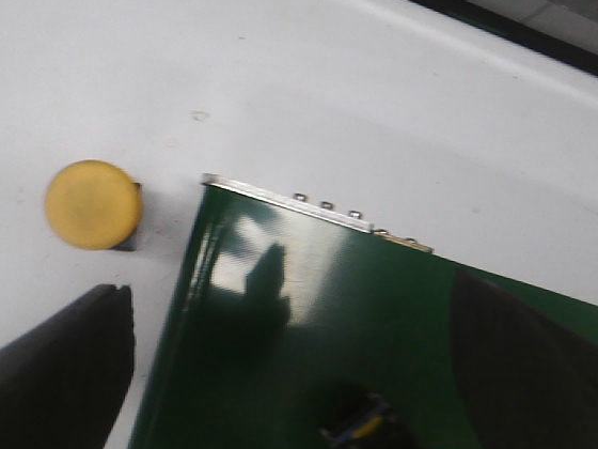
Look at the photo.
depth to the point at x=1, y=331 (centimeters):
27.2
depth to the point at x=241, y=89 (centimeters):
30.6
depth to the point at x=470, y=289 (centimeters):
11.5
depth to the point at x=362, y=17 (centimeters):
32.6
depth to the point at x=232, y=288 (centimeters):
23.3
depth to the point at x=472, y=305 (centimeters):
11.3
